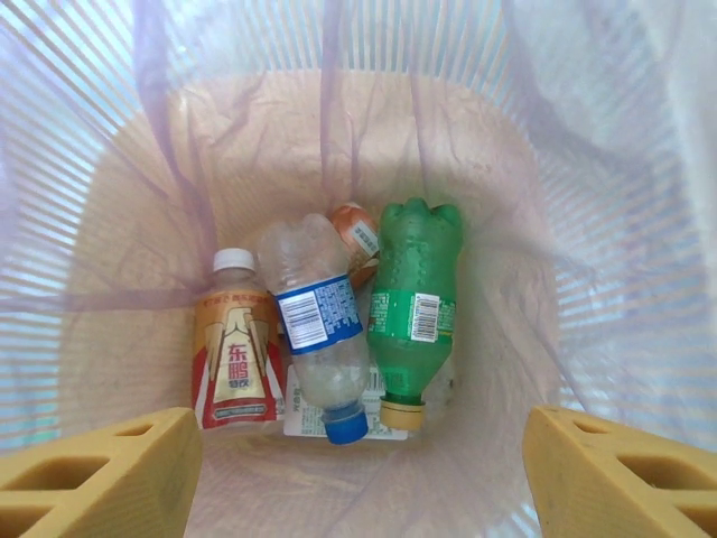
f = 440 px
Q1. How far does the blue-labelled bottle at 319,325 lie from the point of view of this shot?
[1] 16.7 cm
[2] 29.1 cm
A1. [2] 29.1 cm

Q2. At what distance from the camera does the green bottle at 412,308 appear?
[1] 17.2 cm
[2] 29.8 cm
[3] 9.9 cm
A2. [2] 29.8 cm

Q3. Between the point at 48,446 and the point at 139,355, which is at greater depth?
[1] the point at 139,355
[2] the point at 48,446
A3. [1] the point at 139,355

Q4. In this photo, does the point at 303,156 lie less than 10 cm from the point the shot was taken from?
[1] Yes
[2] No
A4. [2] No

